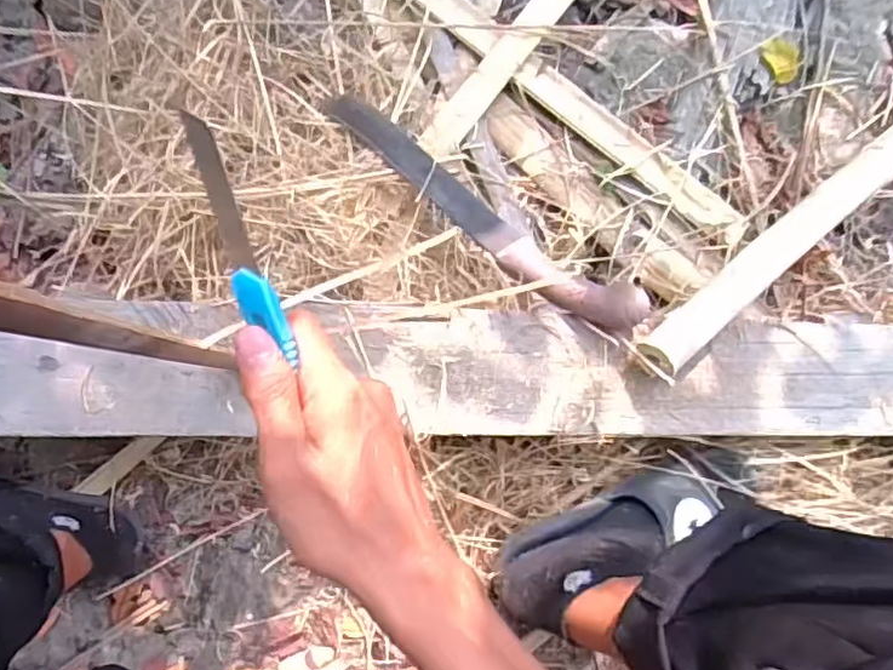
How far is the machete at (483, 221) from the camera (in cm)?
66.1
